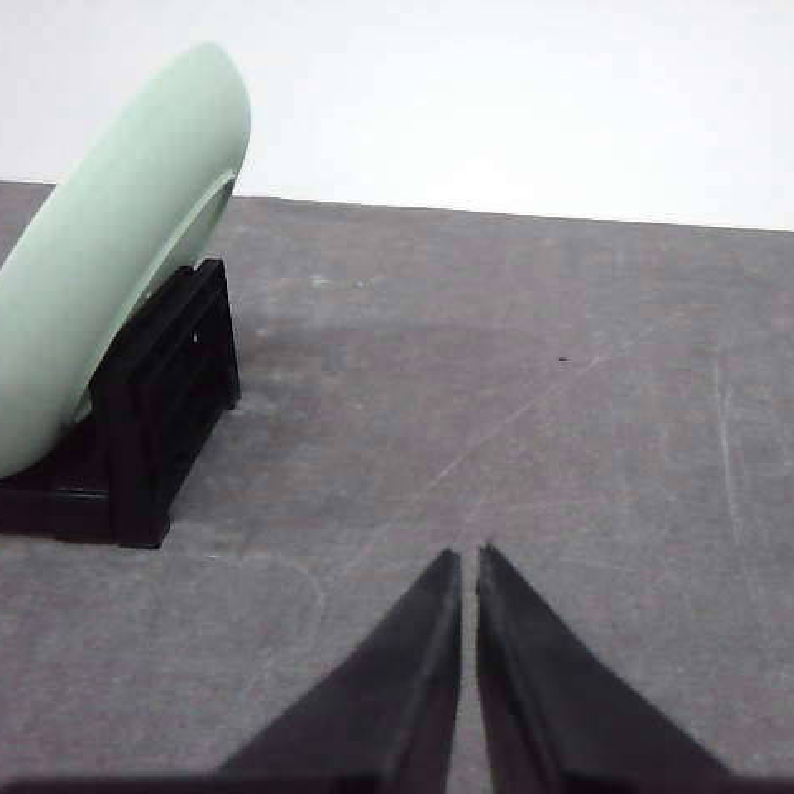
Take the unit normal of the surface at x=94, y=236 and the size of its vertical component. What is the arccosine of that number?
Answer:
85°
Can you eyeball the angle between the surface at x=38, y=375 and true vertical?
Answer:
19°
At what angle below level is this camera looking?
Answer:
31°
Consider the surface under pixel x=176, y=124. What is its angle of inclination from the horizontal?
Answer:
70°
